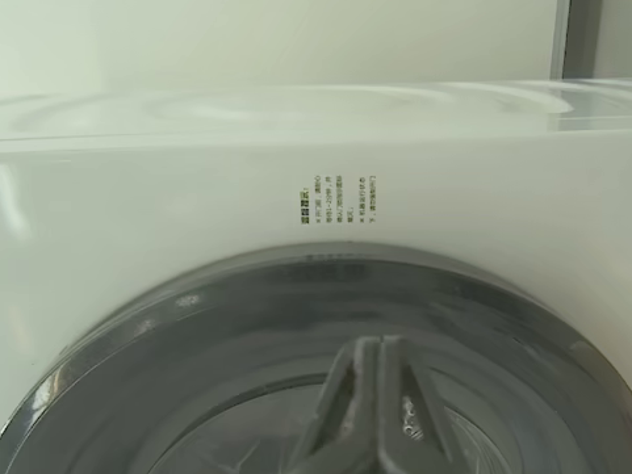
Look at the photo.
From the look of it, pixel x=493, y=407 is 16.9 in from the camera.
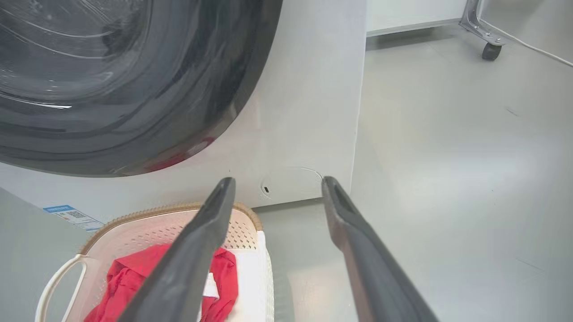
From the look of it, pixel x=250, y=184 is 15.7 in from the camera.
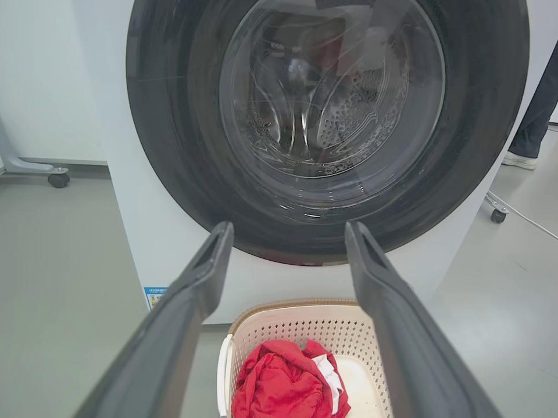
From the look of it, pixel x=147, y=76 is 12.4 in from the camera.
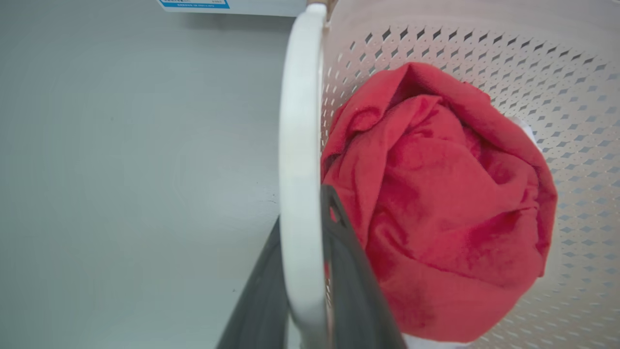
From the look of it, pixel x=484, y=185 is 5.2 in from the camera.
